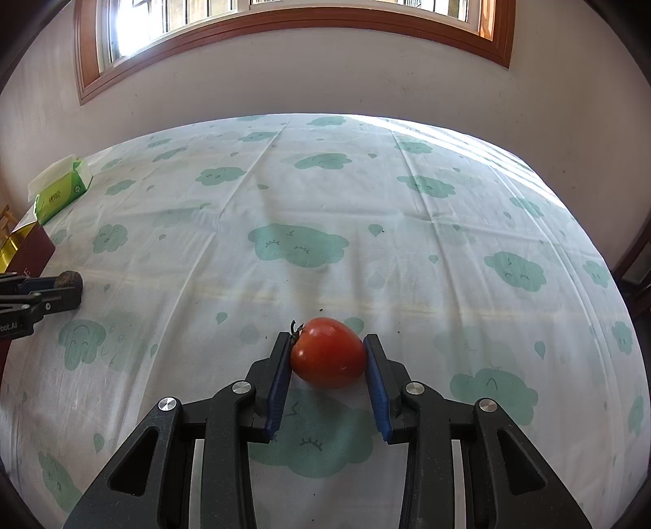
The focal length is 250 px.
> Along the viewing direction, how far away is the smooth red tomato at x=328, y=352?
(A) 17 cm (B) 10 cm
B
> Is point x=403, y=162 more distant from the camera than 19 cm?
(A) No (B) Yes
B
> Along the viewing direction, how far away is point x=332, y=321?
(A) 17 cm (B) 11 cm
B
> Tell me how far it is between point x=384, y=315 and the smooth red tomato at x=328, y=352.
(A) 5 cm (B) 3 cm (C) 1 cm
A
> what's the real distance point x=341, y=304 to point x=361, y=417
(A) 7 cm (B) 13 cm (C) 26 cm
A
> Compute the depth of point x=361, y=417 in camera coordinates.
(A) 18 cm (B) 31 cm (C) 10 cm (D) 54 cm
C
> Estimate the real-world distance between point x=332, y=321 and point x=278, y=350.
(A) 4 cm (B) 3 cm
B
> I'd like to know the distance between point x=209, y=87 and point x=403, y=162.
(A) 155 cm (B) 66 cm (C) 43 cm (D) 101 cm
B
